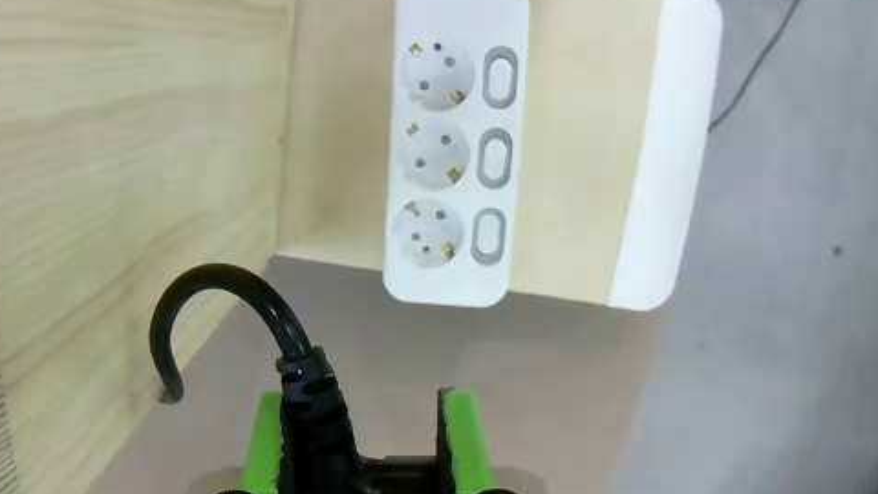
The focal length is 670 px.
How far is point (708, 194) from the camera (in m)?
1.281
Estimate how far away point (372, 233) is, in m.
0.399
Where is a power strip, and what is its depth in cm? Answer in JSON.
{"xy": [460, 24], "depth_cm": 32.0}
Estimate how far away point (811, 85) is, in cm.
117.8
